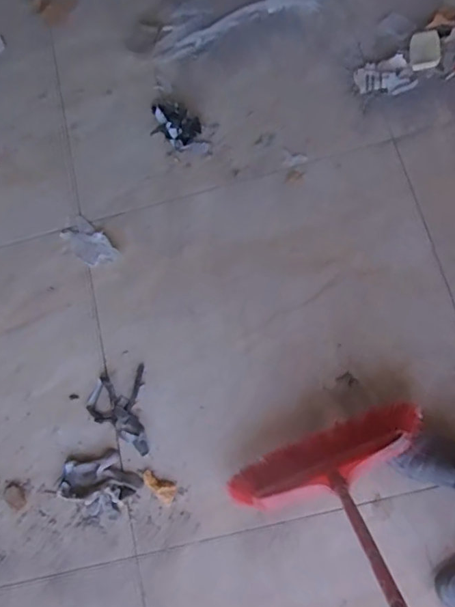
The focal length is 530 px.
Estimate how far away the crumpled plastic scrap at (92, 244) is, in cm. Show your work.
Endpoints: (72, 218), (113, 260)
Physical span ≈ 14.2 cm
Apparent span = √((113 - 72)² + (260 - 218)²) = 59 px
Depth = focal length × physical span / apparent span = 530 × 14.2 / 59 = 127.6 cm
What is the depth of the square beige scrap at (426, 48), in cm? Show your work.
Endpoints: (425, 30), (424, 70)
Physical span ≈ 9.6 cm
Apparent span = √((425 - 424)² + (70 - 30)²) = 40 px
Depth = focal length × physical span / apparent span = 530 × 9.6 / 40 = 127.2 cm
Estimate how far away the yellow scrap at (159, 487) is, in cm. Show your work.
Endpoints: (142, 475), (177, 493)
Physical span ≈ 8.6 cm
Apparent span = √((177 - 142)² + (493 - 475)²) = 39 px
Depth = focal length × physical span / apparent span = 530 × 8.6 / 39 = 116.9 cm
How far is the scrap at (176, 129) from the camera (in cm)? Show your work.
Endpoints: (151, 132), (202, 132)
Physical span ≈ 12.8 cm
Apparent span = 202 - 151 = 51 px
Depth = focal length × physical span / apparent span = 530 × 12.8 / 51 = 133.0 cm
